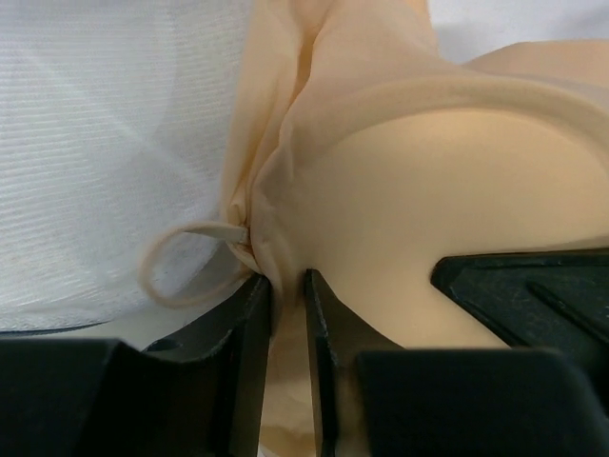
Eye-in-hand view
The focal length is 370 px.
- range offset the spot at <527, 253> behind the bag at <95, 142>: 3 cm
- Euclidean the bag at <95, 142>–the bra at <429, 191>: 12 cm
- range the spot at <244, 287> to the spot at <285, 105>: 7 cm
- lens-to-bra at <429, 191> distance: 14 cm
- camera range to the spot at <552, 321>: 14 cm
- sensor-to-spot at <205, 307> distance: 15 cm
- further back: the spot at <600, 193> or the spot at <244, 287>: the spot at <600, 193>
